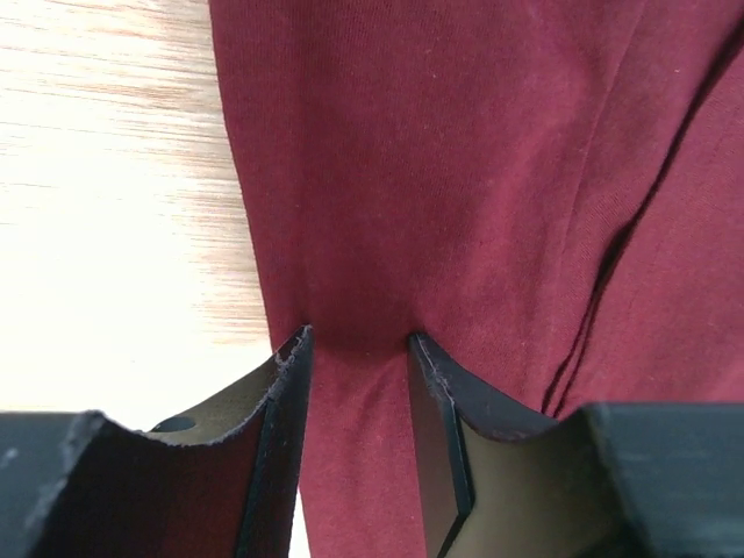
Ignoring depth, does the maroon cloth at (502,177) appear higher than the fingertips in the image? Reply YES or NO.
YES

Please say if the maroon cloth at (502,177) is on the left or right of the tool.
right

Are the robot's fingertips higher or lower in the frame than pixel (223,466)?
higher

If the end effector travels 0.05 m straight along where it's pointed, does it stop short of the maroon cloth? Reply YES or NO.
NO

